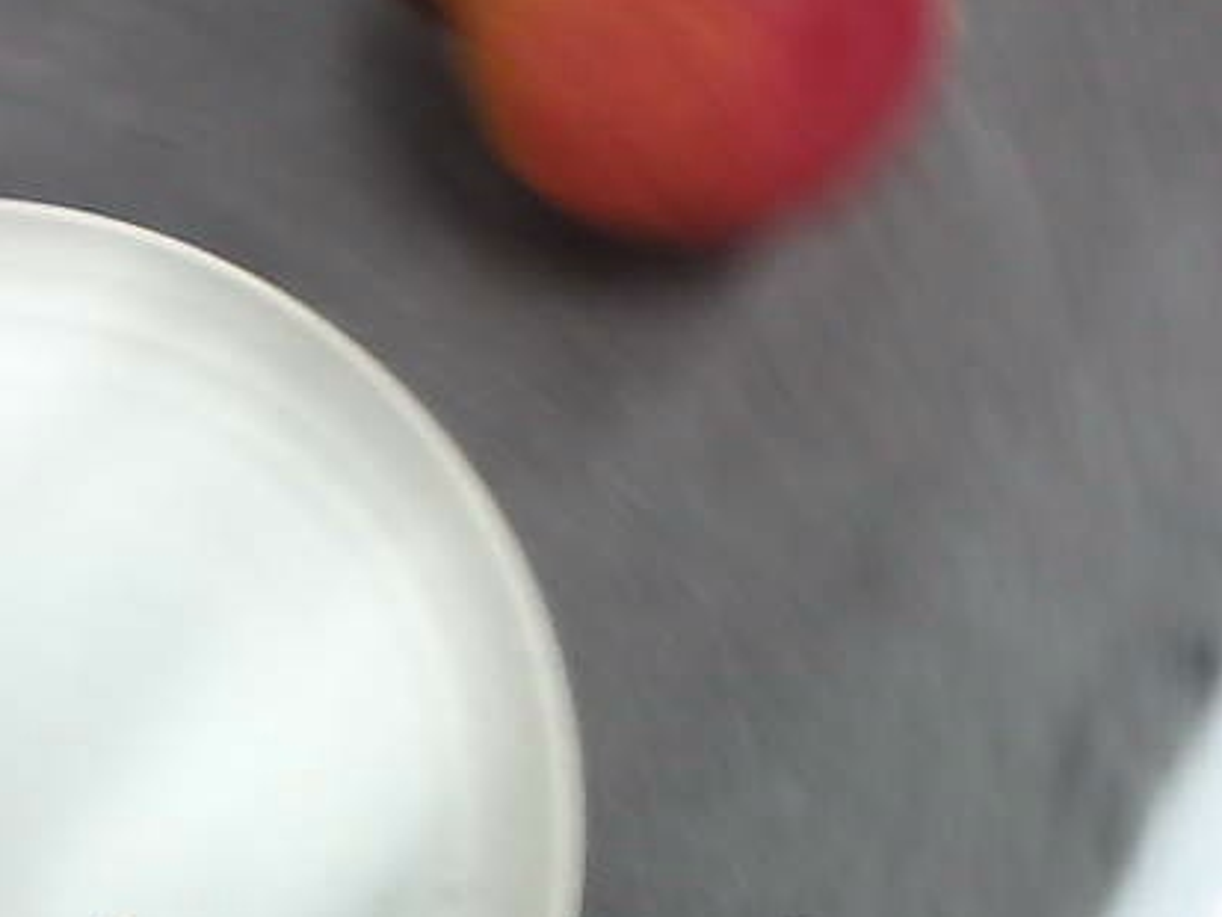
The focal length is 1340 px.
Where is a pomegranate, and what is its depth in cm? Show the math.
Pixel: (693, 75)
Opposite edges: (468, 97), (921, 97)
Size in the image = 921 - 468 = 453 px
True size: about 7.3 cm
Depth = focal length * true size / size in the image = 1340 * 7.3 / 453 = 21.6 cm
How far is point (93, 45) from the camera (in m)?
0.27
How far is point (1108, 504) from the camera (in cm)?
24.6
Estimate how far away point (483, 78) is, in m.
0.22
